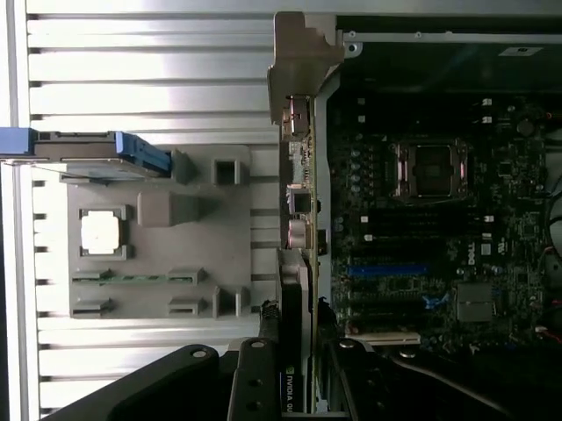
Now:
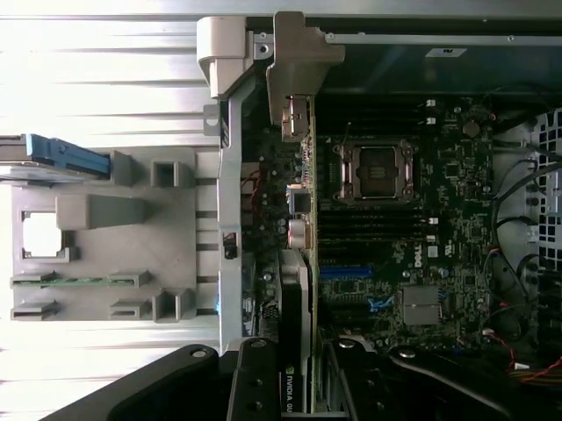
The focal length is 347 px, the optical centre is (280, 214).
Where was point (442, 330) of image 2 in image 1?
[494, 327]
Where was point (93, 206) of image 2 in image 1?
[173, 204]
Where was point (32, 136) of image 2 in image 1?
[122, 133]
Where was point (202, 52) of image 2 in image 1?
hidden
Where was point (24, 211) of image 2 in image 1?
[81, 209]
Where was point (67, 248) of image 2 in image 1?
[124, 246]
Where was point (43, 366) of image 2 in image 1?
[98, 363]
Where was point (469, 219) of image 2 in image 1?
[522, 217]
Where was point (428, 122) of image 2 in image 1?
[484, 121]
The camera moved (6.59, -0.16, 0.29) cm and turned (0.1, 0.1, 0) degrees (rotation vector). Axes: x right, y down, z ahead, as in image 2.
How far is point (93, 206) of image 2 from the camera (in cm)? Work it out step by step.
In image 1: (173, 204)
Lens distortion: small
Corrected for the turn = (173, 204) rotated by (-0.1, -0.1, 0) degrees = (172, 205)
Parallax in x = 172 - 93 = 79 px
Pixels from centre = 172 - 280 = -108 px
Depth = (focal length * move right - pixels from centre * move ahead) / parallax = (347 * 6.59 - (-108) * 0.29) / 79 = (2286.73 - (-31.32)) / 79 = 2318.05 / 79 = 29.3 cm
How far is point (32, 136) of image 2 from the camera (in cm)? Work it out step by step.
In image 1: (122, 133)
Lens distortion: small
Corrected for the turn = (122, 133) rotated by (-0.1, -0.1, 0) degrees = (121, 134)
Parallax in x = 121 - 32 = 89 px
Pixels from centre = 121 - 280 = -159 px
Depth = (focal length * move right - pixels from centre * move ahead) / parallax = (347 * 6.59 - (-159) * 0.29) / 89 = (2286.73 - (-46.11)) / 89 = 2332.84 / 89 = 26.2 cm
